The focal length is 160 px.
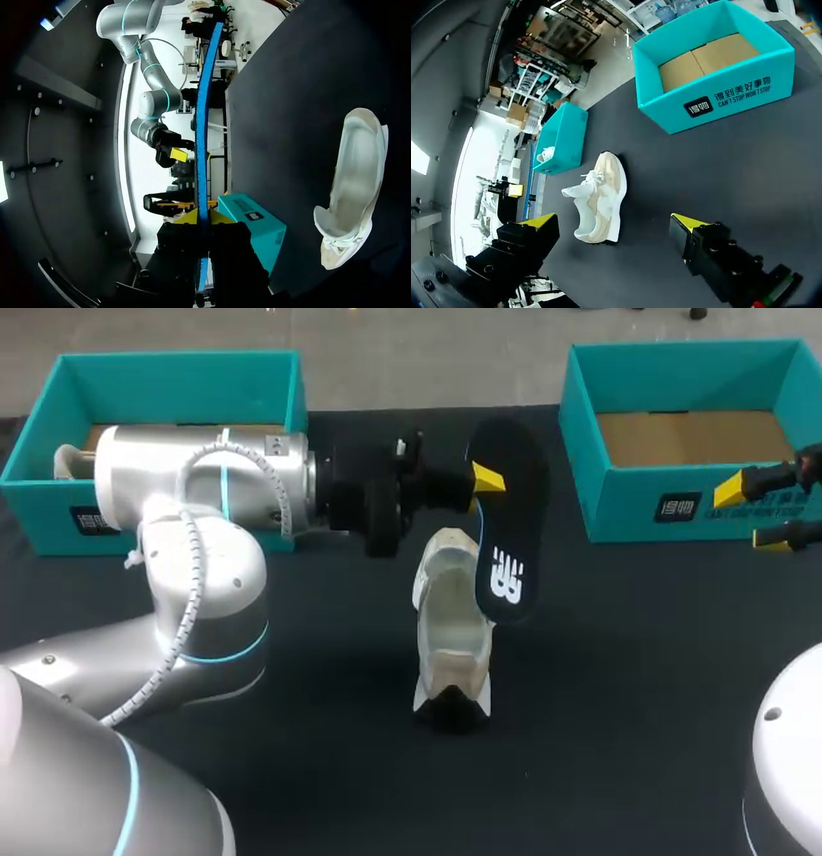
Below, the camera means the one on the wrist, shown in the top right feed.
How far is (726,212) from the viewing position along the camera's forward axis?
0.237 m

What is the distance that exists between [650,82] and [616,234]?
1.446 feet

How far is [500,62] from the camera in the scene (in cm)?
210.9

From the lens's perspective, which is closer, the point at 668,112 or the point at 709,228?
the point at 709,228

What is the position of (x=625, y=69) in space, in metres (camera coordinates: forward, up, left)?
(2.209, 1.355, -0.144)

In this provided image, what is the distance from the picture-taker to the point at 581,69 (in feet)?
10.484

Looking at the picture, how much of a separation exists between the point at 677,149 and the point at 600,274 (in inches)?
18.45

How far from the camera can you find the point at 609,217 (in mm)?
403

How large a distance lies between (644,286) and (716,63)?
0.651m

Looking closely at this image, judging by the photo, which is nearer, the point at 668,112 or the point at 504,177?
the point at 668,112

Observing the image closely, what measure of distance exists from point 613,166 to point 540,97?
4.009 metres

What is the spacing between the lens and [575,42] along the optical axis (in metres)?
4.251

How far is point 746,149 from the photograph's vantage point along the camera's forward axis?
0.239m

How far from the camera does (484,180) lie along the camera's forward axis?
1.260m

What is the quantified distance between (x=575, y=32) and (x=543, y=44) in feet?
7.017

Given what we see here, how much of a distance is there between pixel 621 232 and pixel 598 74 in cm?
310.1

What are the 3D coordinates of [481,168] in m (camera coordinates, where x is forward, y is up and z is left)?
(3.304, -0.371, 4.023)

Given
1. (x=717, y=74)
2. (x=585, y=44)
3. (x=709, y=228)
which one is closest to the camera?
(x=709, y=228)

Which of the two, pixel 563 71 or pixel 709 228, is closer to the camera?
pixel 709 228

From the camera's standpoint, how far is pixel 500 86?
3323 mm

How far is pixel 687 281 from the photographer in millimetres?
228

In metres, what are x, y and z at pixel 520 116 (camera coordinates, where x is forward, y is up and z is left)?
(2.426, 0.702, 1.773)

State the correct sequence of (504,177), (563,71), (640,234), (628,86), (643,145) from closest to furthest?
(640,234) < (643,145) < (628,86) < (563,71) < (504,177)
